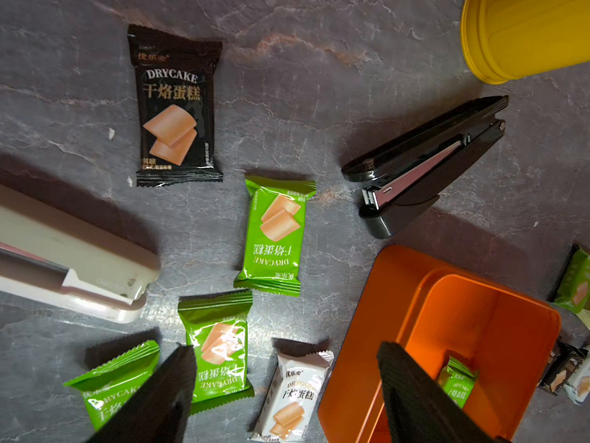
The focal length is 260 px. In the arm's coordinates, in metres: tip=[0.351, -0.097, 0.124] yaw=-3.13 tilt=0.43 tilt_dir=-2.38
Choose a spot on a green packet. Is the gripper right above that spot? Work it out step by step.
Green packet: pixel (276, 224)
Spot straight below the gripper: (245, 260)
Error right in the picture ≈ 0.023 m
Error up in the picture ≈ 0.024 m
Picture right, in the arm's axes = (cos(yaw), sin(yaw)) = (cos(-3.13), sin(-3.13)) = (-1.000, -0.012)
Picture up, in the arm's axes = (-sin(yaw), cos(yaw)) = (0.012, -1.000)
Move = error right × picture right + error up × picture up = 0.023 × (-1.000, -0.012) + 0.024 × (0.012, -1.000) = (-0.023, -0.024) m
Target = tip + move = (0.351, -0.097) + (-0.023, -0.024) = (0.328, -0.121) m
Length of the move = √((-0.023)² + (-0.024)²) = 0.033 m
Lined up (within 0.02 m)? 0.033 ≥ 0.02, so no
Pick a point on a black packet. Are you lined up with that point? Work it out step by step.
Black packet: pixel (173, 61)
Spot straight below the gripper: (245, 260)
Error right in the picture ≈ -0.038 m
Error up in the picture ≈ 0.119 m
Picture right, in the arm's axes = (cos(yaw), sin(yaw)) = (cos(-3.13), sin(-3.13)) = (-1.000, -0.012)
Picture up, in the arm's axes = (-sin(yaw), cos(yaw)) = (0.012, -1.000)
Move = error right × picture right + error up × picture up = -0.038 × (-1.000, -0.012) + 0.119 × (0.012, -1.000) = (0.039, -0.119) m
Target = tip + move = (0.351, -0.097) + (0.039, -0.119) = (0.390, -0.216) m
Length of the move = √(0.039² + (-0.119)²) = 0.125 m
Lined up (within 0.02 m)? 0.125 ≥ 0.02, so no
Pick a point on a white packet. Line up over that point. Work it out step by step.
White packet: pixel (299, 376)
Spot straight below the gripper: (245, 260)
Error right in the picture ≈ 0.042 m
Error up in the picture ≈ -0.101 m
Picture right, in the arm's axes = (cos(yaw), sin(yaw)) = (cos(-3.13), sin(-3.13)) = (-1.000, -0.012)
Picture up, in the arm's axes = (-sin(yaw), cos(yaw)) = (0.012, -1.000)
Move = error right × picture right + error up × picture up = 0.042 × (-1.000, -0.012) + (-0.101) × (0.012, -1.000) = (-0.043, 0.100) m
Target = tip + move = (0.351, -0.097) + (-0.043, 0.100) = (0.308, 0.003) m
Length of the move = √((-0.043)² + 0.100²) = 0.109 m
Lined up before the move (within 0.02 m)? 0.109 ≥ 0.02, so no
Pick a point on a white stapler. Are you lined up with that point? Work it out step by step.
White stapler: pixel (19, 247)
Spot straight below the gripper: (245, 260)
Error right in the picture ≈ -0.117 m
Error up in the picture ≈ 0.026 m
Picture right, in the arm's axes = (cos(yaw), sin(yaw)) = (cos(-3.13), sin(-3.13)) = (-1.000, -0.012)
Picture up, in the arm's axes = (-sin(yaw), cos(yaw)) = (0.012, -1.000)
Move = error right × picture right + error up × picture up = -0.117 × (-1.000, -0.012) + 0.026 × (0.012, -1.000) = (0.117, -0.025) m
Target = tip + move = (0.351, -0.097) + (0.117, -0.025) = (0.468, -0.122) m
Length of the move = √(0.117² + (-0.025)²) = 0.120 m
Lined up (within 0.02 m)? 0.120 ≥ 0.02, so no
